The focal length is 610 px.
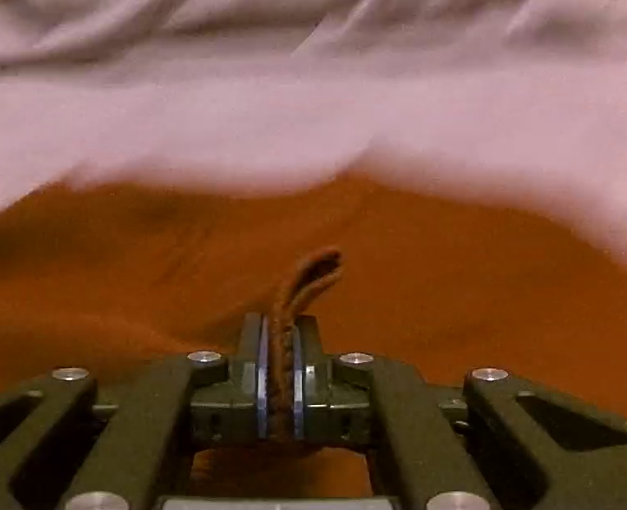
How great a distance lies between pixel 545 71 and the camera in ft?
1.522

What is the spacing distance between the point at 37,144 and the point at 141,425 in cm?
42.5

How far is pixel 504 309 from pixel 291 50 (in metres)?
0.340

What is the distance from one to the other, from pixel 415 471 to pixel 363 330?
0.196 m

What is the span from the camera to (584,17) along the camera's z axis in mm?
495

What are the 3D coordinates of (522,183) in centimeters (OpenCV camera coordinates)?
(12.5, -4.0, 34.9)

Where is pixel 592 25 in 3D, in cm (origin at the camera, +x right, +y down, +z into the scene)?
(26.2, -20.3, 49.6)

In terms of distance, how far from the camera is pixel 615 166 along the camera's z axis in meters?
0.350

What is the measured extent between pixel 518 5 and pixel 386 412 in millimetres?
524

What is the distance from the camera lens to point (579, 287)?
0.269m

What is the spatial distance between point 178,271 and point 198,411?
211 mm

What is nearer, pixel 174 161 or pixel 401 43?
pixel 174 161

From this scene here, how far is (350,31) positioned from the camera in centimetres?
51.3

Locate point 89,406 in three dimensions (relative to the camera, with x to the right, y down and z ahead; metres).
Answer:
(-0.032, 0.023, 0.084)

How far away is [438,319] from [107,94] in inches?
14.42

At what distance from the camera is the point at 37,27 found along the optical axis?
55.7 cm

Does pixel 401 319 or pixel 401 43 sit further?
pixel 401 43

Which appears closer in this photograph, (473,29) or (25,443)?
(25,443)

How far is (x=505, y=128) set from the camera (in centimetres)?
40.3

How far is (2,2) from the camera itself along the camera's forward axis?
0.577 metres

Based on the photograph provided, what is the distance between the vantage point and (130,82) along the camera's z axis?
20.18 inches

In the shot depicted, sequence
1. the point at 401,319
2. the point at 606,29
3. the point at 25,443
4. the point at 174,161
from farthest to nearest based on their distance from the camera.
the point at 606,29
the point at 174,161
the point at 401,319
the point at 25,443

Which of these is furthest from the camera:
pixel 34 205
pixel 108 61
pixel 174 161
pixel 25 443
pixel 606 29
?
pixel 108 61
